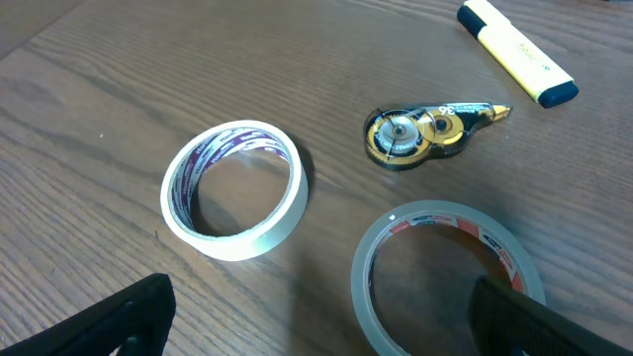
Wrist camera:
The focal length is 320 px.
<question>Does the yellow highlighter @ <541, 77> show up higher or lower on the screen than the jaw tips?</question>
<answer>Higher</answer>
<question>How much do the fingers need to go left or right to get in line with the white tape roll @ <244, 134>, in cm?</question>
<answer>Left: 5cm</answer>
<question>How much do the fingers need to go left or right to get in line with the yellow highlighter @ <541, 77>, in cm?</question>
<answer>Right: 15cm</answer>
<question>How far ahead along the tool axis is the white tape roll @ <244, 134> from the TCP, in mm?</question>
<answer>146mm</answer>
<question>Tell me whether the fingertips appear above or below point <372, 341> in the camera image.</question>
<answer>Above</answer>
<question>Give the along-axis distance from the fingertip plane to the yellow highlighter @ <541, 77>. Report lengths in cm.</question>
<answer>16cm</answer>
